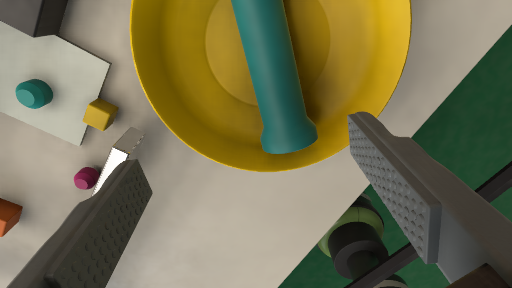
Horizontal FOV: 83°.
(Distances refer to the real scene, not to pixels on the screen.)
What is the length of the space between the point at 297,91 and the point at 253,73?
0.039m

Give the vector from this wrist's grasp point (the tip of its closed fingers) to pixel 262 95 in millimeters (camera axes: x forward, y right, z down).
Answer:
(95, 11, -47)

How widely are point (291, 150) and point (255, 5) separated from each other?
0.380 feet

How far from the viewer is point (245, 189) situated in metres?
0.345

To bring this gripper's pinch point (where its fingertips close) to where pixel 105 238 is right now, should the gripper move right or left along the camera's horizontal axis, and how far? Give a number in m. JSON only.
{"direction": "left", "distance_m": 0.050}

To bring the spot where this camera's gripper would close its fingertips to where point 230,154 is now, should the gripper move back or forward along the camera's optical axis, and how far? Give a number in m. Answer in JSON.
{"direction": "forward", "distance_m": 0.132}

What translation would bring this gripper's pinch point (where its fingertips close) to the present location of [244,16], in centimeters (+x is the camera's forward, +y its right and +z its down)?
(7.4, -0.3, -10.3)

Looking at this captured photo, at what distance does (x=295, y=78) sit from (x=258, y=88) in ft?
0.103

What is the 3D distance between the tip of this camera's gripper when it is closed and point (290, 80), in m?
0.111

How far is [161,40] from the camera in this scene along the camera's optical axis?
248 mm

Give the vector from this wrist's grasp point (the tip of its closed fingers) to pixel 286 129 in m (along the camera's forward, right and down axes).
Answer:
(0.097, 0.031, -0.018)

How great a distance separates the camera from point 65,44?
0.265 meters

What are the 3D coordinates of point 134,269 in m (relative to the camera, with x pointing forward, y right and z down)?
(0.398, -0.167, 0.173)

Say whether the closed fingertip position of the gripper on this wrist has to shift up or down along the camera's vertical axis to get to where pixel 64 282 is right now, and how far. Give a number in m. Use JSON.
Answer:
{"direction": "down", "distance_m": 0.035}

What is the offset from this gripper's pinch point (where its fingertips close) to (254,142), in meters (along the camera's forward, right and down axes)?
(0.147, 0.004, -0.008)

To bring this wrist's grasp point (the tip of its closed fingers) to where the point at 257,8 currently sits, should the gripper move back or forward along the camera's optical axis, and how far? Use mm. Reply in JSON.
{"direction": "forward", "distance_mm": 69}

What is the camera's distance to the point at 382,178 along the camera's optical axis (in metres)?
0.105

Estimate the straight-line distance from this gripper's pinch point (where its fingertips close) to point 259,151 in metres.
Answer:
0.142

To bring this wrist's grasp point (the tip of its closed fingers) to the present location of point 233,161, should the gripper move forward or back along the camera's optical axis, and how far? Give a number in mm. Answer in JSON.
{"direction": "forward", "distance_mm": 129}

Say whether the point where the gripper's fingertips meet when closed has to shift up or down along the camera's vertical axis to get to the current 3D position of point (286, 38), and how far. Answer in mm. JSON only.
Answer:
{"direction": "up", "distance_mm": 89}
